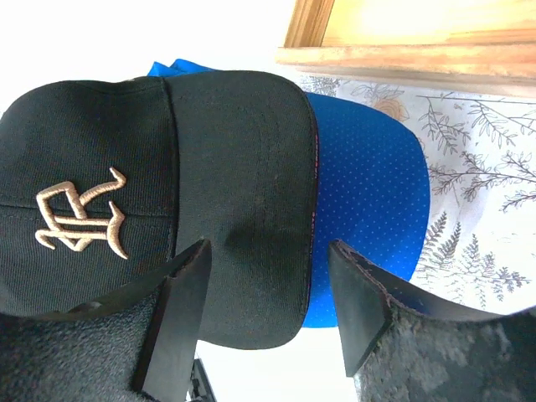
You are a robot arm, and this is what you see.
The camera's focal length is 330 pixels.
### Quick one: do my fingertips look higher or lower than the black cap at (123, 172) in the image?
Lower.

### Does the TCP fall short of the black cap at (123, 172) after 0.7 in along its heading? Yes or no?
Yes.

